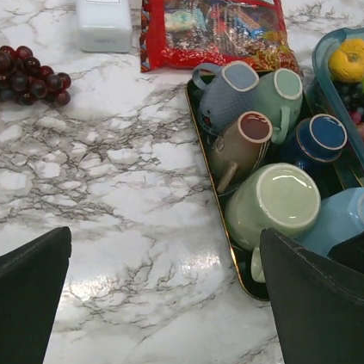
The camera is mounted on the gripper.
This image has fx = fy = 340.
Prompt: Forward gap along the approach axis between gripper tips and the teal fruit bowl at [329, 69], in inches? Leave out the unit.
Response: 14.3

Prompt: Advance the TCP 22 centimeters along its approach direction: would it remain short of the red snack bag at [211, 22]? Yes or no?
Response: Yes.

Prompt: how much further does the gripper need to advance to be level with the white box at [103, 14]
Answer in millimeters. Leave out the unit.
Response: 400

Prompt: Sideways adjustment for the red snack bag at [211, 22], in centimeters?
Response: 5.5 right

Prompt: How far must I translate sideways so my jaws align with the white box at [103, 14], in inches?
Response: 3.8 left

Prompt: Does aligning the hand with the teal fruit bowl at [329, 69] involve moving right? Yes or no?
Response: Yes.

